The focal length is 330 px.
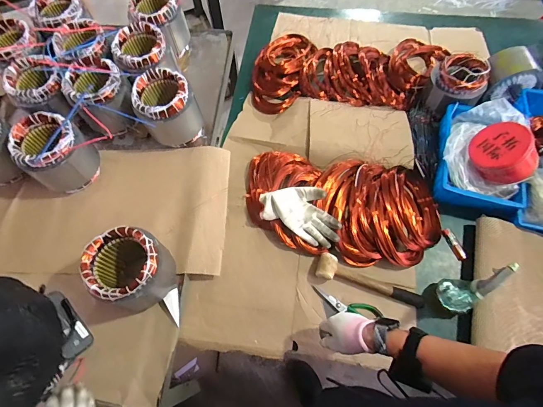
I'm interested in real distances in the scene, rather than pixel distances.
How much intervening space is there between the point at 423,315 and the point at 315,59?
85.1 cm

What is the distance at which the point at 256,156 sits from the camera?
0.913 metres

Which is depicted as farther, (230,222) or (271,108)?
(271,108)

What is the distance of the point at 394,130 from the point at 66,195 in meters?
0.942

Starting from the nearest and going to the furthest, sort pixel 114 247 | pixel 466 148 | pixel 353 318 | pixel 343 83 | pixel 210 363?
pixel 353 318
pixel 114 247
pixel 466 148
pixel 343 83
pixel 210 363

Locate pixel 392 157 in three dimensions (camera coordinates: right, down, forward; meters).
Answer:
(0.344, -0.131, 0.922)

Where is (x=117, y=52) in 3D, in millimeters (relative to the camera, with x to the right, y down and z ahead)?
(-419, -411, 882)

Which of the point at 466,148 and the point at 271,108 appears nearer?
the point at 466,148

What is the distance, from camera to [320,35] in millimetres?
1209

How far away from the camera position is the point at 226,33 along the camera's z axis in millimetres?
1144

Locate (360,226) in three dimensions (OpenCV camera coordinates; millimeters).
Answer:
(225, 57, 824)

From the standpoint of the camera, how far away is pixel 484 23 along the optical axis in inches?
50.14

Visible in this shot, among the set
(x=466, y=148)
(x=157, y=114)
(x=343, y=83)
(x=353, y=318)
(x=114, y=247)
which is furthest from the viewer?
(x=343, y=83)

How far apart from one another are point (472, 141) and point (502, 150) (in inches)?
3.54

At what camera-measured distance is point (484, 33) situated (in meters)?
1.274

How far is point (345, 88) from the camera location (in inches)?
41.36

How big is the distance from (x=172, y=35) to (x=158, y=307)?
820 mm

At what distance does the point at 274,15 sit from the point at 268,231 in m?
0.920

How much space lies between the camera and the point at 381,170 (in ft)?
2.957

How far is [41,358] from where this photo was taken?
345mm

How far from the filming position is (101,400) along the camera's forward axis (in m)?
0.675

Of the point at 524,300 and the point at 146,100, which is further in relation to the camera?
the point at 146,100

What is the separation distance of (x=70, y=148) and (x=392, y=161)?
0.839 m
